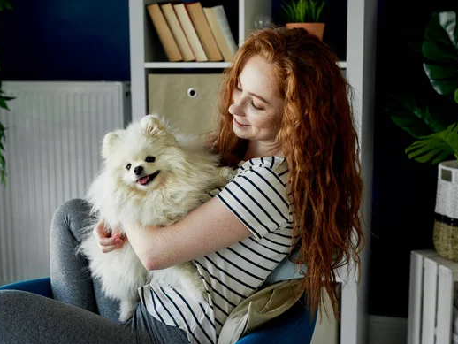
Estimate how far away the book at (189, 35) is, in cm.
229.5
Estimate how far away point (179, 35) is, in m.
2.312
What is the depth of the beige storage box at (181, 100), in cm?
229.3
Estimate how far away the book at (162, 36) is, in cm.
231.6
